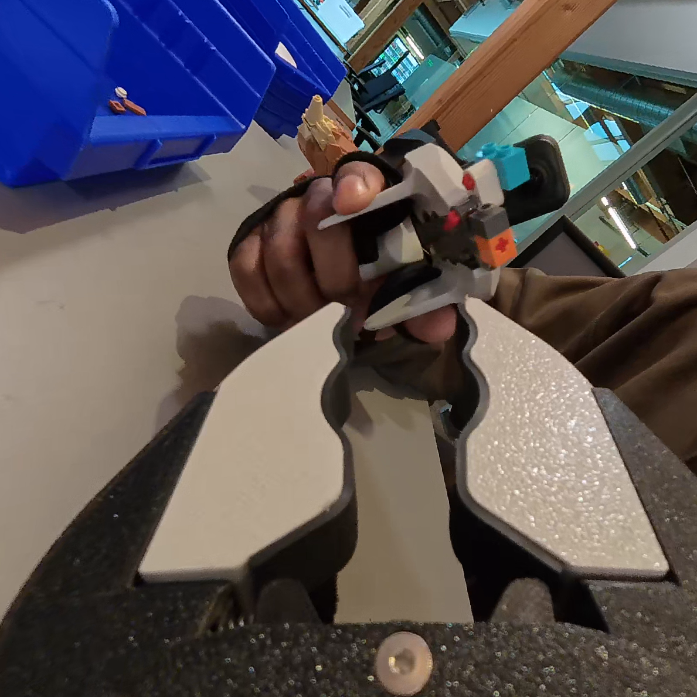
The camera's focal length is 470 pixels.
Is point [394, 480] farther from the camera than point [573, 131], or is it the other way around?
That's point [573, 131].
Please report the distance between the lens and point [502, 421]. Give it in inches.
Estimated at 3.3 in.
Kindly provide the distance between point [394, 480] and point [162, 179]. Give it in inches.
Straight line: 10.6 in.
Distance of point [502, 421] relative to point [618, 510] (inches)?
It comes to 0.9 in.
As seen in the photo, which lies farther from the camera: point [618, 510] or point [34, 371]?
Point [34, 371], by depth.
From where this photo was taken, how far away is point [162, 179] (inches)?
I'd estimate 14.0 in.
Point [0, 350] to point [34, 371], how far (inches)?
Just about 0.5 in.
